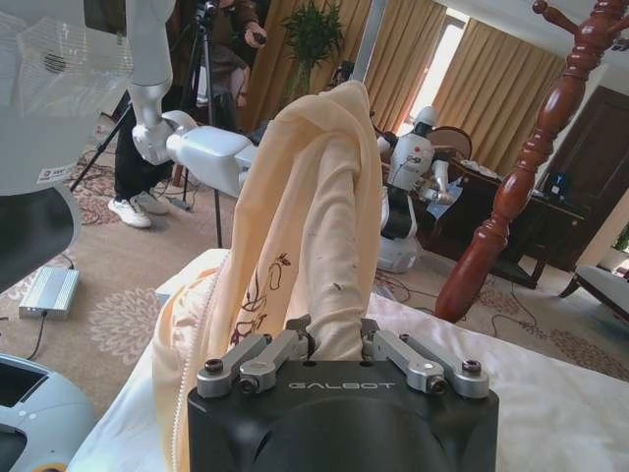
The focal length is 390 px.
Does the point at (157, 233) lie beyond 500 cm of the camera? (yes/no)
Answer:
No.
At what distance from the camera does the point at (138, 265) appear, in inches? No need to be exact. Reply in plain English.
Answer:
The z-distance from the camera to the point at (138, 265) is 70 in.
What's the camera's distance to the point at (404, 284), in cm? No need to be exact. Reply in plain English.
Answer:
Measured from the camera, the point at (404, 284) is 263 cm away.
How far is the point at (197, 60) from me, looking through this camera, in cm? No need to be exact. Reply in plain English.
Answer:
In camera coordinates, the point at (197, 60) has a depth of 175 cm.
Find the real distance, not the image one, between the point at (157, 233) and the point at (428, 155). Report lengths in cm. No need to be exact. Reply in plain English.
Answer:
Between the point at (157, 233) and the point at (428, 155), the distance is 187 cm.
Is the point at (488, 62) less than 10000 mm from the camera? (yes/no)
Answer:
Yes.
